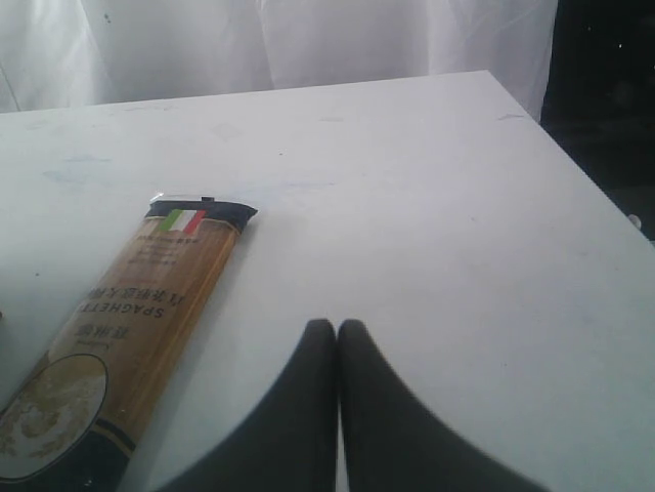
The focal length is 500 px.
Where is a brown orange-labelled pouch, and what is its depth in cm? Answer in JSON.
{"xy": [74, 424], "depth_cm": 26.6}
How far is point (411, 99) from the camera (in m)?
0.652
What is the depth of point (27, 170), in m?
0.555
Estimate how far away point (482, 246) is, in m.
0.408
